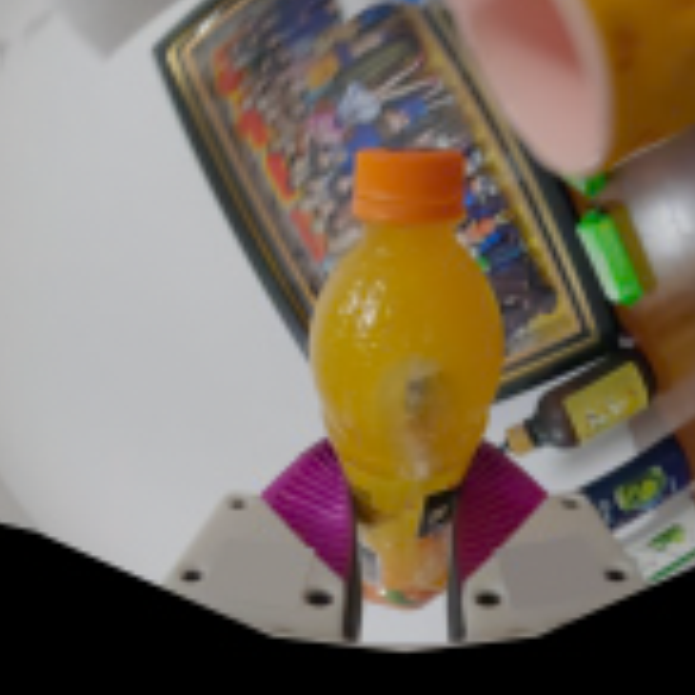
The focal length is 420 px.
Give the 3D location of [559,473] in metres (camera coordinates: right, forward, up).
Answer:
(0.325, 0.583, -0.216)

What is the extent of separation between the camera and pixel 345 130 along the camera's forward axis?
1.314ft

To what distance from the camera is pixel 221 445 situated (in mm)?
673

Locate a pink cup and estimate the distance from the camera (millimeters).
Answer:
[611,7], 48 millimeters

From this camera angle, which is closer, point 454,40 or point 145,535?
point 454,40

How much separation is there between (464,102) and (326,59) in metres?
0.160

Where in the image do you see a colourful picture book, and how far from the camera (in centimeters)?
[349,88], 37.8 centimeters

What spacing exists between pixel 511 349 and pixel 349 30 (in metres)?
0.406

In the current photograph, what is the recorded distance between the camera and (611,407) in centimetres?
36.1

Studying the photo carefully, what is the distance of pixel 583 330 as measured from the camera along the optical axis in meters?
0.417

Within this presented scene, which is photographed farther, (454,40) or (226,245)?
(226,245)

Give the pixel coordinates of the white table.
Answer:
(40, 268)

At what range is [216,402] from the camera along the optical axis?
641 mm

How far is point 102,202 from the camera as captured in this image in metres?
0.558

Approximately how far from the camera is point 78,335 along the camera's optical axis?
0.672 m

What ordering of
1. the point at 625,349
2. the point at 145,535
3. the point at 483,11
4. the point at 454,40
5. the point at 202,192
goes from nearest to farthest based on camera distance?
the point at 483,11, the point at 454,40, the point at 625,349, the point at 202,192, the point at 145,535

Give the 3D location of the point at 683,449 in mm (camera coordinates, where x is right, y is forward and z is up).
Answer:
(350, 329, -132)

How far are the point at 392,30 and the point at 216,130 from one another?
24.0 cm

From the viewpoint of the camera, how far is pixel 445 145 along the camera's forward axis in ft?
1.241

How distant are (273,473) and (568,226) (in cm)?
57.1
